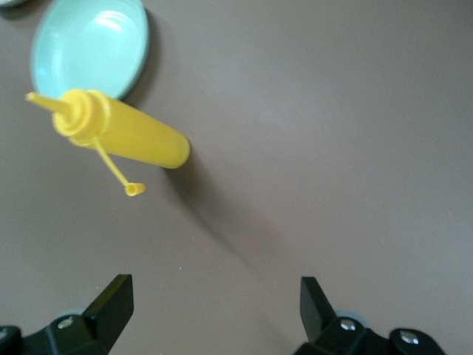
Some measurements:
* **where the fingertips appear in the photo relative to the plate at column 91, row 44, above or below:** Below.
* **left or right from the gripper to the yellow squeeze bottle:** Left.
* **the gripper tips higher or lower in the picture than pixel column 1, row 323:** Higher.
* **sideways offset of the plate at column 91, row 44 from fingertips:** Left 202 millimeters.
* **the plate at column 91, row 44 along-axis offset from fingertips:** 282 millimeters.
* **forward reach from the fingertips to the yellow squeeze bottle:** 67 millimeters.
